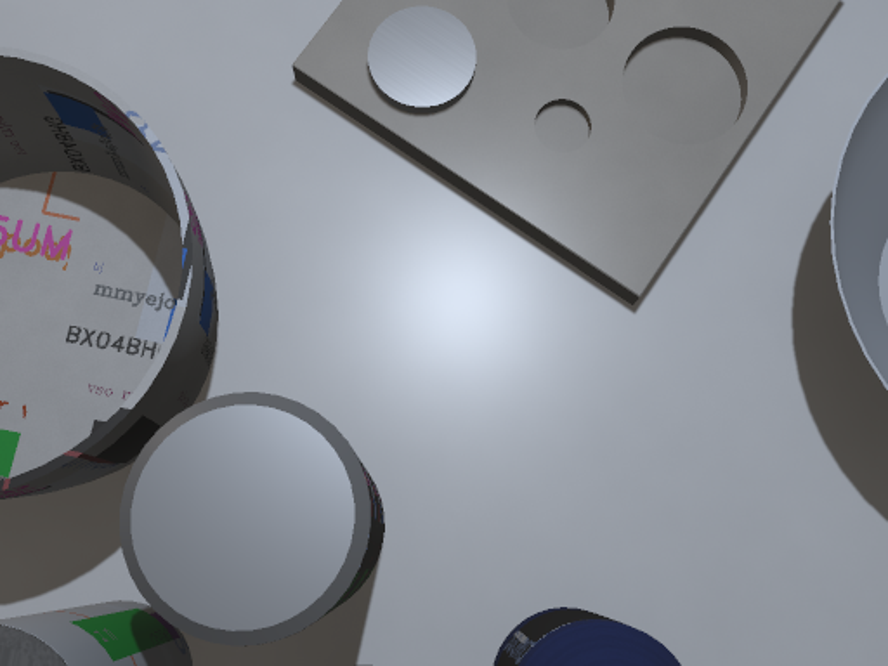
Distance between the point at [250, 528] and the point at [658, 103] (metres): 0.25 metres
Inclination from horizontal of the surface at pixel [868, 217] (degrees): 54°
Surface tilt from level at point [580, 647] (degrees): 58°
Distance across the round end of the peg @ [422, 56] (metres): 0.04 metres
